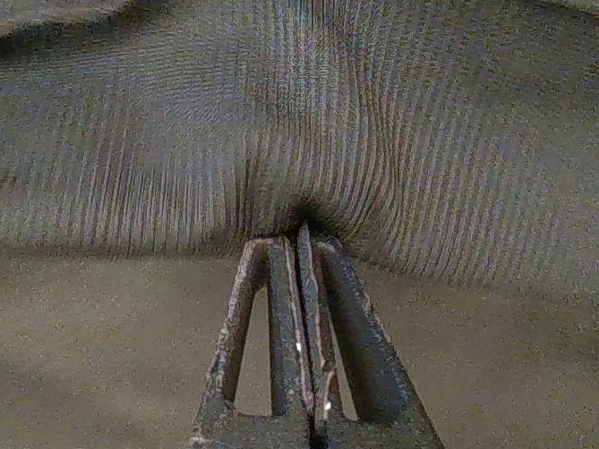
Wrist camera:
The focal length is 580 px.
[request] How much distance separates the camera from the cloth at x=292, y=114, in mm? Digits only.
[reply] 137
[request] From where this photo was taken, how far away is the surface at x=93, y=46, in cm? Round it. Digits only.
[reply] 15
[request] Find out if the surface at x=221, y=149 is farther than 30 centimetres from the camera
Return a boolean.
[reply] false
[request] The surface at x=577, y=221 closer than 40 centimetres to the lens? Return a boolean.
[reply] true
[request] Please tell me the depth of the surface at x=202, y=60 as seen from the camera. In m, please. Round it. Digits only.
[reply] 0.14
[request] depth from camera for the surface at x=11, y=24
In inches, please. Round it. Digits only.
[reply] 6
